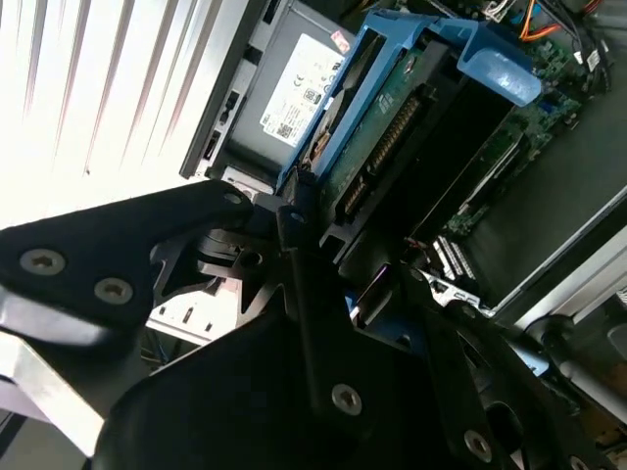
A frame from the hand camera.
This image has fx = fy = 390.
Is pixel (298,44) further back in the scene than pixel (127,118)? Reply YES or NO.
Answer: NO
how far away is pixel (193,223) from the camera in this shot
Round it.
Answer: around 9 cm
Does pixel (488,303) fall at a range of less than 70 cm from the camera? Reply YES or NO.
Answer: YES
